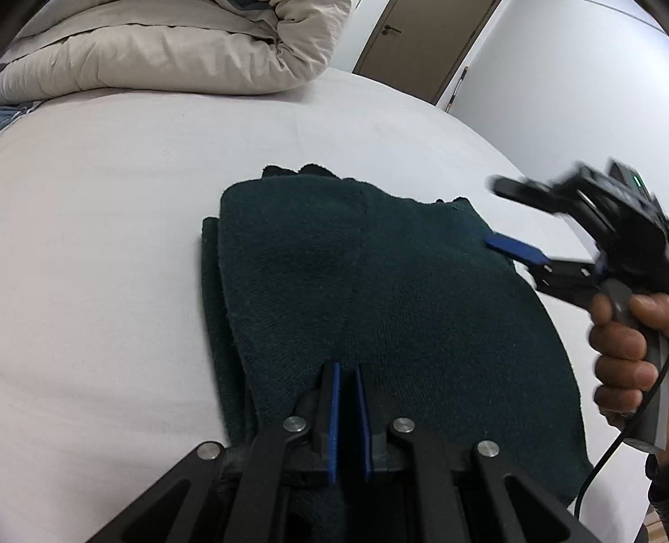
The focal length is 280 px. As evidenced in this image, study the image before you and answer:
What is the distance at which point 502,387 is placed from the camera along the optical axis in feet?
0.400

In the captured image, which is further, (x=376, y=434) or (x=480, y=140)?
(x=480, y=140)

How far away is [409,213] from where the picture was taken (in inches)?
7.54

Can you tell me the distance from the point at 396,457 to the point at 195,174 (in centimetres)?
22.1

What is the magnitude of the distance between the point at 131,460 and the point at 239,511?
69mm

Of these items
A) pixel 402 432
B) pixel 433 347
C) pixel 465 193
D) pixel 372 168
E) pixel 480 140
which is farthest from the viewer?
pixel 480 140

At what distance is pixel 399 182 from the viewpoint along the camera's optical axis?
305 mm

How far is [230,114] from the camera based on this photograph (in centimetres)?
29.2

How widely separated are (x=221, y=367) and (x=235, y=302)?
1.13 inches

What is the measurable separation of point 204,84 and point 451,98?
2.694m

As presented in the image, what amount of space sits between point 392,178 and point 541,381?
254 millimetres

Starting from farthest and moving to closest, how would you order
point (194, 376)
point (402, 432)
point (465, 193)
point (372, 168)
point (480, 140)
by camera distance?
point (480, 140), point (465, 193), point (372, 168), point (194, 376), point (402, 432)

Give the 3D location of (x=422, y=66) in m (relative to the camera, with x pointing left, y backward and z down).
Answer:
(-0.777, -1.976, -1.925)

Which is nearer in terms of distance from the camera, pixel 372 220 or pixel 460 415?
pixel 460 415

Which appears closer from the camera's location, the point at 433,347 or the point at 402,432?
the point at 402,432

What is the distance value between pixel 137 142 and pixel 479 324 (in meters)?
0.321

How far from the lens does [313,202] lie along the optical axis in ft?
0.522

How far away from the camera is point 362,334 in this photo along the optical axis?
124 mm

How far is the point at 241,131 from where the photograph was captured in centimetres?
26.6

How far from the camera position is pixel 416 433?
0.067 meters

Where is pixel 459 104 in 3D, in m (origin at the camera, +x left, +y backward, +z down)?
(-1.135, -2.078, -1.596)

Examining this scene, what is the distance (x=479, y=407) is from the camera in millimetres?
114

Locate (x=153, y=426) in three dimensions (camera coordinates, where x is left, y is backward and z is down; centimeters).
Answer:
(7.4, -8.1, 5.9)
